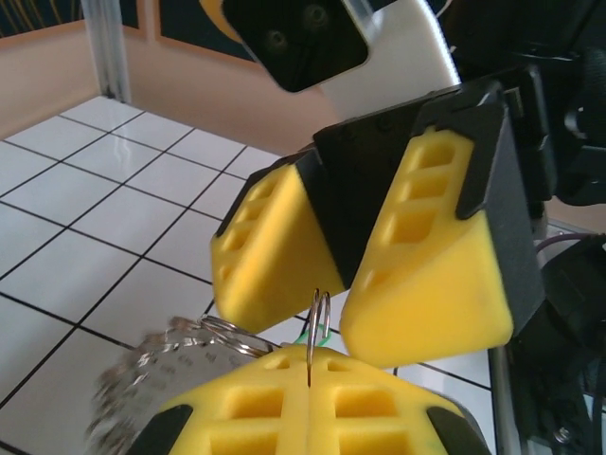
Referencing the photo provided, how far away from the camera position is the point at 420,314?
8.1cm

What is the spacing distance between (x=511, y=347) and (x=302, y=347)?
40.2 cm

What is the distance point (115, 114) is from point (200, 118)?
0.15 metres

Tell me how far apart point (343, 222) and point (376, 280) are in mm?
79

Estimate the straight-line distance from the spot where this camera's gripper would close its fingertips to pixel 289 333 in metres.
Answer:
0.30

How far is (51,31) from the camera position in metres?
0.59

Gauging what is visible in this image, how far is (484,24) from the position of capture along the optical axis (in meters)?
0.16

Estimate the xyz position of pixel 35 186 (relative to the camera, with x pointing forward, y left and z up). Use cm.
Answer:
(47.7, 34.2, 5.6)

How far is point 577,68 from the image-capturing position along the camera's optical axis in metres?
0.14

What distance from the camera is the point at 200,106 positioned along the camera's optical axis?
2.360 ft

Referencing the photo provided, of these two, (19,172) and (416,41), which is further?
(19,172)

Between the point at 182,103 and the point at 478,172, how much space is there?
2.419ft

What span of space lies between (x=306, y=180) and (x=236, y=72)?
589 mm

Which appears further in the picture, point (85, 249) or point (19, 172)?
point (19, 172)

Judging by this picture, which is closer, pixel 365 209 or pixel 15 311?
pixel 365 209

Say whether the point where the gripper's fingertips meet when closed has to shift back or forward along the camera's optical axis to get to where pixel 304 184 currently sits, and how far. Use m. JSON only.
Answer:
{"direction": "forward", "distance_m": 0.049}

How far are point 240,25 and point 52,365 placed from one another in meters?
0.33

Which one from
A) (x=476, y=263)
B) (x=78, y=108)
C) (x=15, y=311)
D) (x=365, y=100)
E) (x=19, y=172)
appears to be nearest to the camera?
(x=476, y=263)

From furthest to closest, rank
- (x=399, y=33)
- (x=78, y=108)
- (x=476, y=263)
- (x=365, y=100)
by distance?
(x=78, y=108), (x=365, y=100), (x=399, y=33), (x=476, y=263)

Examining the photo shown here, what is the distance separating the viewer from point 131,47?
2.273 feet

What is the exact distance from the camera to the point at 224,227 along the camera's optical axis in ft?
0.45

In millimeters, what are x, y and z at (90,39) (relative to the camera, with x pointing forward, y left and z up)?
(668, 380, 342)

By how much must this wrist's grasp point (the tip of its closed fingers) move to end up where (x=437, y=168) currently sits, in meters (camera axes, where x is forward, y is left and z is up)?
(0.000, -0.033, 0.050)

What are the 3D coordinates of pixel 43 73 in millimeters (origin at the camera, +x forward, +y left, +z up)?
(601, 418, 253)

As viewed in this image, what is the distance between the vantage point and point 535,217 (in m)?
0.13

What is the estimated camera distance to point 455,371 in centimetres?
38.6

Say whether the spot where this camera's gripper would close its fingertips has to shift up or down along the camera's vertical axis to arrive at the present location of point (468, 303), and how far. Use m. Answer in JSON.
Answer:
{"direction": "up", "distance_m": 0.018}
